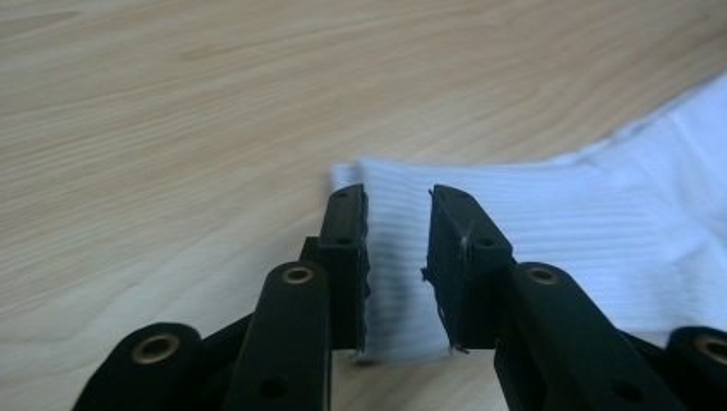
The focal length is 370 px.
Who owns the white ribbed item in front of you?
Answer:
I can't tell from the photo who owns it.
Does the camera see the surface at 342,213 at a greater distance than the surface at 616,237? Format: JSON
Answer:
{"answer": false}
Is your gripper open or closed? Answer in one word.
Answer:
Open
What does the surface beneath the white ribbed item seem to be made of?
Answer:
It seems to be made of wood, or something with a wood-grain finish.
